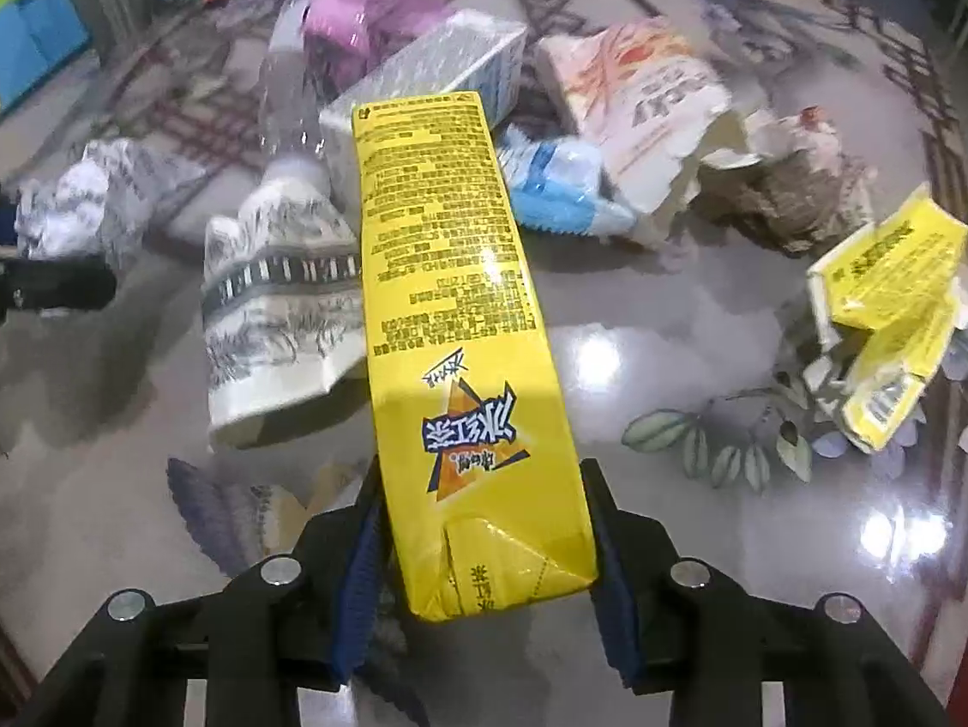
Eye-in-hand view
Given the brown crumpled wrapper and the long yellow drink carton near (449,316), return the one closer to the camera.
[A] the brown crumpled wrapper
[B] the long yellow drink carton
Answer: B
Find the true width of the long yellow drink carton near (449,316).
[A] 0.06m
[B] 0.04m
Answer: B
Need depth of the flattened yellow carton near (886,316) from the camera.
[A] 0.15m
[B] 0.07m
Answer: A
